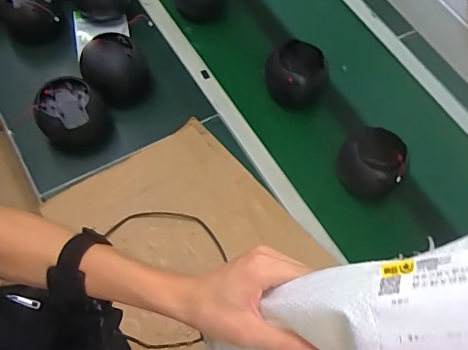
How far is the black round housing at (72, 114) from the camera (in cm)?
85.4
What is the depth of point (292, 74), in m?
0.867
